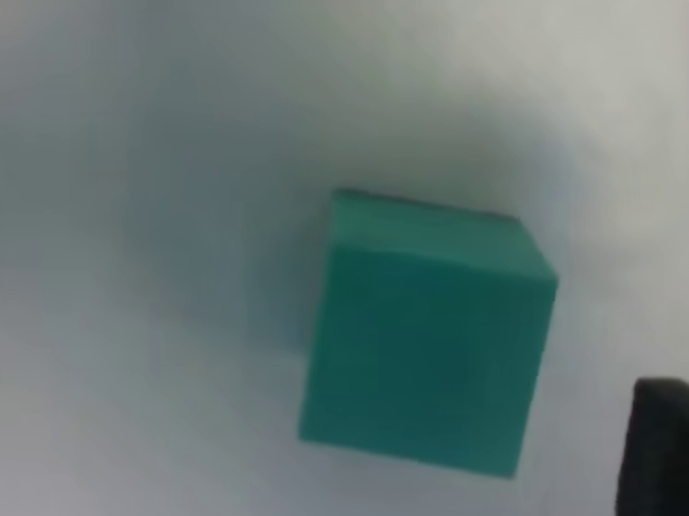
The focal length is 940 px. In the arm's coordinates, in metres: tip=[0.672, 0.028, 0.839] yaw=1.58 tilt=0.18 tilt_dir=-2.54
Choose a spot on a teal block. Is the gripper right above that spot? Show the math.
Teal block: at (436, 308)
Going straight down, the gripper lands at: (322, 272)
Error right in the picture ≈ 0.021 m
Error up in the picture ≈ -0.006 m
Picture right, in the arm's axes = (cos(yaw), sin(yaw)) = (cos(1.58), sin(1.58)) = (-0.009, 1.000)
Picture up, in the arm's axes = (-sin(yaw), cos(yaw)) = (-1.000, -0.009)
Move = error right × picture right + error up × picture up = 0.021 × (-0.009, 1.000) + (-0.006) × (-1.000, -0.009) = (0.006, 0.021) m
Goal = tip + move = (0.672, 0.028) + (0.006, 0.021) = (0.678, 0.049) m
Distance to move = √(0.006² + 0.021²) = 0.022 m
Lined up (within 0.02 m)? 0.022 ≥ 0.02, so no
